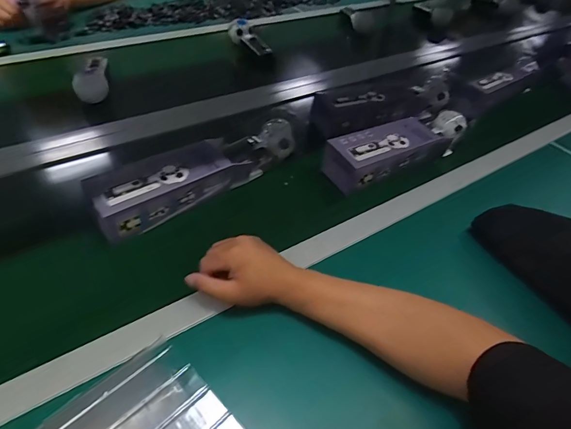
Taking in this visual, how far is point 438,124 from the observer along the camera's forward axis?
70.5cm

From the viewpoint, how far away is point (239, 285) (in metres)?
0.429

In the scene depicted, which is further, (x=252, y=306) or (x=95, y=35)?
(x=95, y=35)

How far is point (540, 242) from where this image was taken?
1.709 ft

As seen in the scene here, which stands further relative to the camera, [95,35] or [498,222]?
[95,35]

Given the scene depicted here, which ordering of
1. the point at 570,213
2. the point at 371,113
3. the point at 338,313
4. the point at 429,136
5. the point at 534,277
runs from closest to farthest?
the point at 338,313 < the point at 534,277 < the point at 429,136 < the point at 371,113 < the point at 570,213

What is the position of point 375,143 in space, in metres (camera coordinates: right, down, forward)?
(0.143, -0.111, 0.613)

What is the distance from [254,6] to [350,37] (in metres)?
0.319

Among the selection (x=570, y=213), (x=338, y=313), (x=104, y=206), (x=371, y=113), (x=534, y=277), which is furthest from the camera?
(x=570, y=213)

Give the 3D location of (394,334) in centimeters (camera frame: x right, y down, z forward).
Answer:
(11.2, 12.3, 39.9)

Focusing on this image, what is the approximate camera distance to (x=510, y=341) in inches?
14.14

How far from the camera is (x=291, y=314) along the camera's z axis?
44.4 cm

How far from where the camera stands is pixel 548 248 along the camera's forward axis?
1.704ft

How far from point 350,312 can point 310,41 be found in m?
1.142

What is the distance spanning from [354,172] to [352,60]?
0.814 meters

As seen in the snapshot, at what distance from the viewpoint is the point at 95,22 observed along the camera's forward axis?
1018 mm

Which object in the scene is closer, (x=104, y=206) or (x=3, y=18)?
(x=104, y=206)

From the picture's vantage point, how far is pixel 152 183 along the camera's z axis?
0.512 meters

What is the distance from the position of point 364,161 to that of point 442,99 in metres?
0.327

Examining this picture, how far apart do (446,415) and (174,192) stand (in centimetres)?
40.8

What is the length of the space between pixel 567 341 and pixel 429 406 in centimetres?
21.5

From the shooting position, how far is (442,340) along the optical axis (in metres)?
0.379

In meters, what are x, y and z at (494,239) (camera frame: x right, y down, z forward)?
(0.296, 0.035, 0.550)
